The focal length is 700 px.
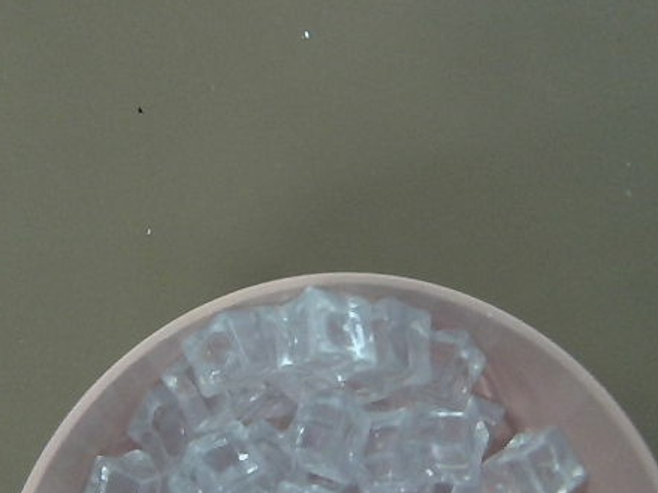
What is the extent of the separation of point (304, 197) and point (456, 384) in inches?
4.46

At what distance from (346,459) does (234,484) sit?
38mm

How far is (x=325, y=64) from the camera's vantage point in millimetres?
314

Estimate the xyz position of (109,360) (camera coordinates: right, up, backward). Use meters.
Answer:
(-0.092, -0.048, -0.288)

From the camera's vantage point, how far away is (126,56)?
1.009ft

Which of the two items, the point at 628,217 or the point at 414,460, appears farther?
the point at 628,217

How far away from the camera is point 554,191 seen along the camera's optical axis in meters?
0.313

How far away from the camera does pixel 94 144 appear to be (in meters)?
0.301

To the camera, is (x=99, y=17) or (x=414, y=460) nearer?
(x=414, y=460)

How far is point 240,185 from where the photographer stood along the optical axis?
30.3cm

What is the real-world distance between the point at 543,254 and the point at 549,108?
67 mm

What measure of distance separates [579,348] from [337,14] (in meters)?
0.183

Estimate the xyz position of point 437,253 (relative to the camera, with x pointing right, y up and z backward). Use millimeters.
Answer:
(47, -3, -305)

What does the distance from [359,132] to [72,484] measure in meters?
0.184

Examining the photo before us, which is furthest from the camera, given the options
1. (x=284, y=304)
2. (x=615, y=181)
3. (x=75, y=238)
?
(x=615, y=181)

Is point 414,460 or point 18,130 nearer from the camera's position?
point 414,460

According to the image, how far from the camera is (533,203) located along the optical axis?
12.27 inches

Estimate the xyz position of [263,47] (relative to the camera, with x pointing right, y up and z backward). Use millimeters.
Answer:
(-29, 89, -313)

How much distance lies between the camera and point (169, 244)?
11.70 inches

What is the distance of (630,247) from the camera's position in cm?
31.2

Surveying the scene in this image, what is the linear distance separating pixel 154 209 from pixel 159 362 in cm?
10.6

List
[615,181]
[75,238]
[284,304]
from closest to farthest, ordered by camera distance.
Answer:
[284,304]
[75,238]
[615,181]

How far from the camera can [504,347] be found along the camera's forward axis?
22.5 cm
